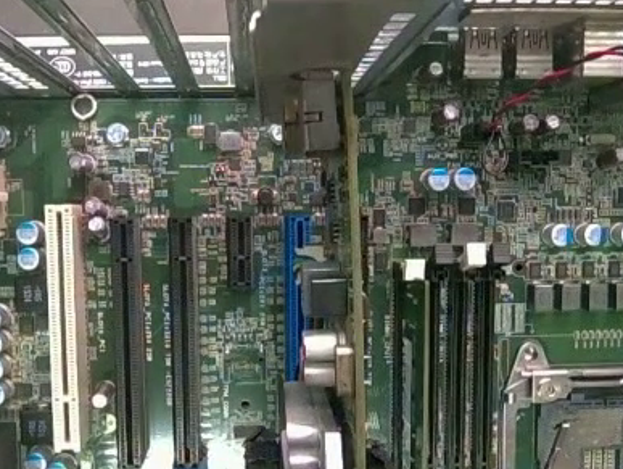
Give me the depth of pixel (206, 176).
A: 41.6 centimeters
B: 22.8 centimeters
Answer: B
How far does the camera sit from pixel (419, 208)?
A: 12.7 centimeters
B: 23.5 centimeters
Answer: B
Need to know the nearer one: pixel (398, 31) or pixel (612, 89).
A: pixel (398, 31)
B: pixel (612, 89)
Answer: A
